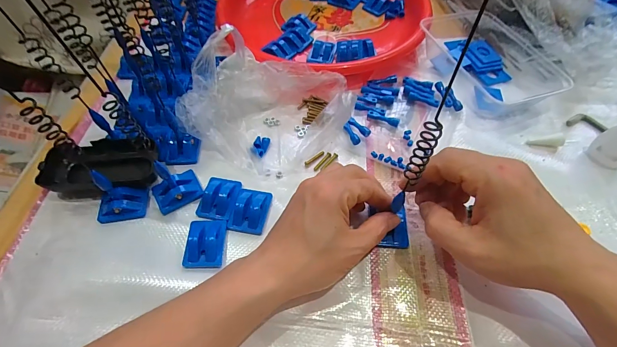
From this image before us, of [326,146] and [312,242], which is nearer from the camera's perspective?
[312,242]

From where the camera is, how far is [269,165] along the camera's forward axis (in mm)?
338

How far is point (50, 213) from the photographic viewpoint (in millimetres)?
313

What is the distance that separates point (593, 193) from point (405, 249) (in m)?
0.20

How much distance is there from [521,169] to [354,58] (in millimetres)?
274

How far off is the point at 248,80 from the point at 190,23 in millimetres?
193

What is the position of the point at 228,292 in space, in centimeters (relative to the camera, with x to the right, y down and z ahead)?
(-5.5, 8.1, 21.3)

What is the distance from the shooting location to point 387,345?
0.800 feet

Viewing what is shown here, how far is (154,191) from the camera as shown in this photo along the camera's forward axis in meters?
0.32

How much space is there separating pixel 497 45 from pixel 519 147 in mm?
170

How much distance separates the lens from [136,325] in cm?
21.0

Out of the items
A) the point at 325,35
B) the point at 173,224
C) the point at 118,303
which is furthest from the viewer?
the point at 325,35

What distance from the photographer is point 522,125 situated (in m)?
0.37

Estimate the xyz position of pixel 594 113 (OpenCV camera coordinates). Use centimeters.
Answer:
(33.6, -7.0, 36.7)

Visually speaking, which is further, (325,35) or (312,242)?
(325,35)

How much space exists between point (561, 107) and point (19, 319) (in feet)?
1.94

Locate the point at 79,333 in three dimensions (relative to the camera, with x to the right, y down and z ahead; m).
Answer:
(-0.184, 0.129, 0.252)

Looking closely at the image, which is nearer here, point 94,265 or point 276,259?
point 276,259

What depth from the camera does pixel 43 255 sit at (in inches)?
11.31

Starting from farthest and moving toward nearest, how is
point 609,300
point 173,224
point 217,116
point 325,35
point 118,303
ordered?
point 325,35 > point 217,116 > point 173,224 > point 118,303 > point 609,300

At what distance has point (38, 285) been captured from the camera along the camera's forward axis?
0.886 feet

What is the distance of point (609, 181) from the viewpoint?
1.049ft

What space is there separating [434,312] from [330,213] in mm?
124
